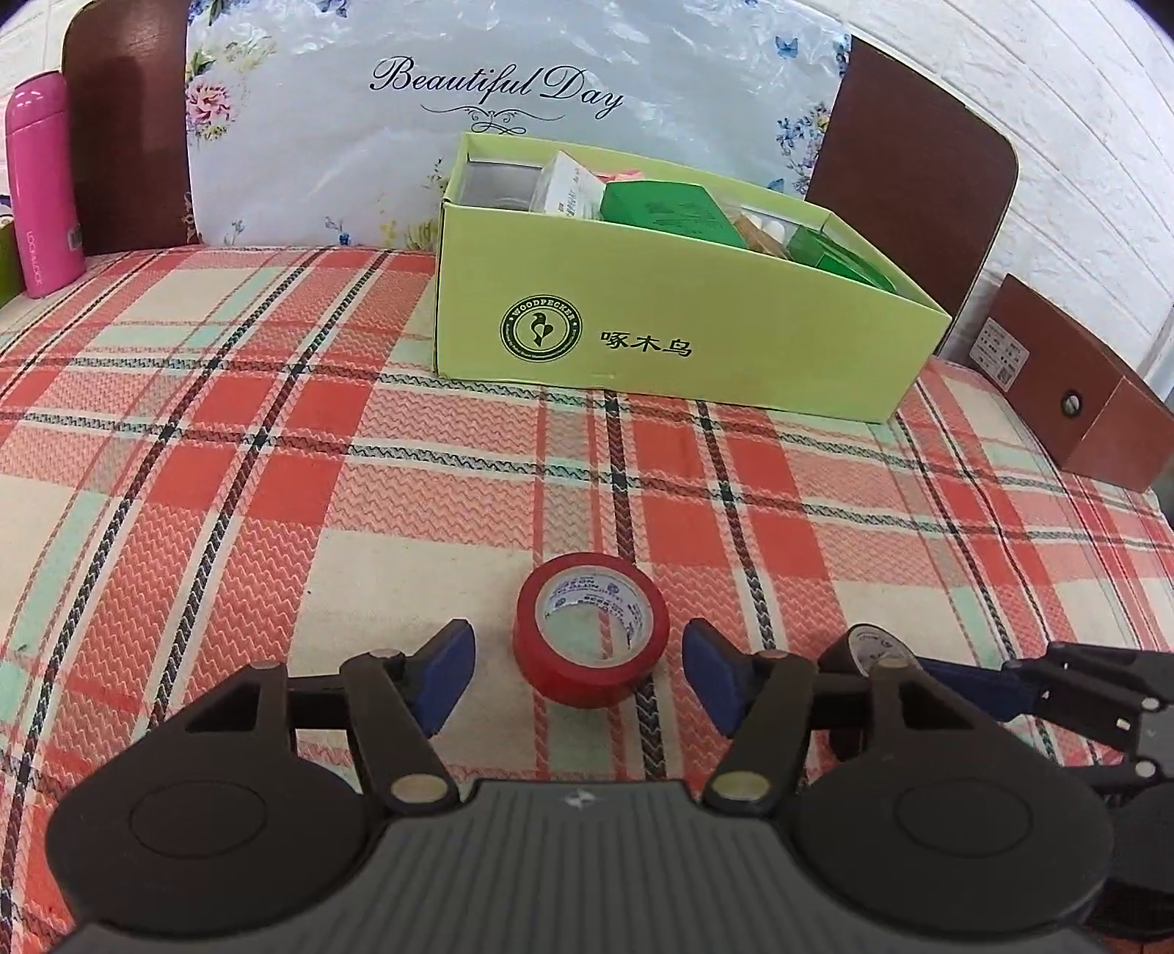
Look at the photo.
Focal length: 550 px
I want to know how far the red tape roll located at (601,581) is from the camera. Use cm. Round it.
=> 17 centimetres.
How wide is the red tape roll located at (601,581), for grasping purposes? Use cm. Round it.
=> 5 centimetres.
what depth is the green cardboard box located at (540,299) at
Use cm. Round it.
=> 23 centimetres.
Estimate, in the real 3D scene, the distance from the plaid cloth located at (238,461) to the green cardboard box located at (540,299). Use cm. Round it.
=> 15 centimetres.
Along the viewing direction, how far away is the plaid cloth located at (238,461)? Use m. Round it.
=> 0.19 metres.
